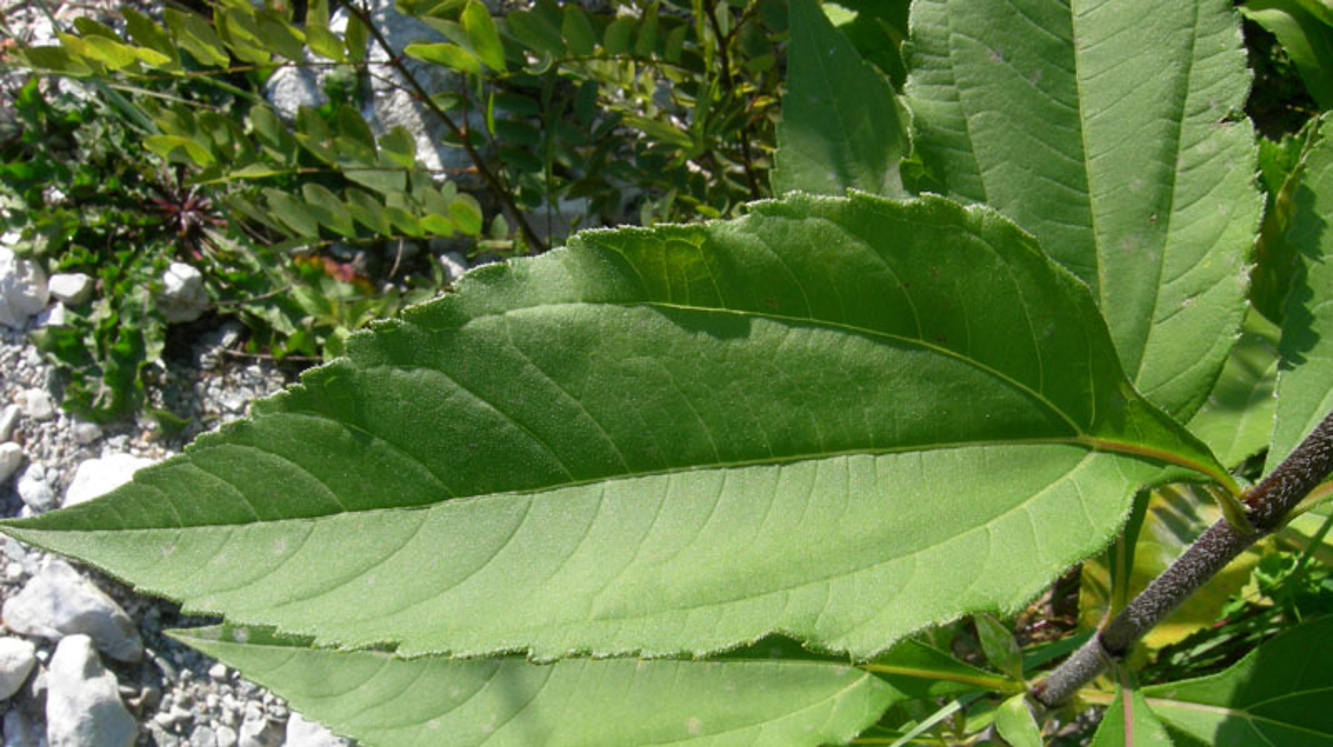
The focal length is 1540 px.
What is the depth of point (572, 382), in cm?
15.5
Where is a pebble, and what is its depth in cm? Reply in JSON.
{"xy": [102, 477], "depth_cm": 31.1}
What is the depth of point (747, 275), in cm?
15.5
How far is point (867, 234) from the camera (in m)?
0.153
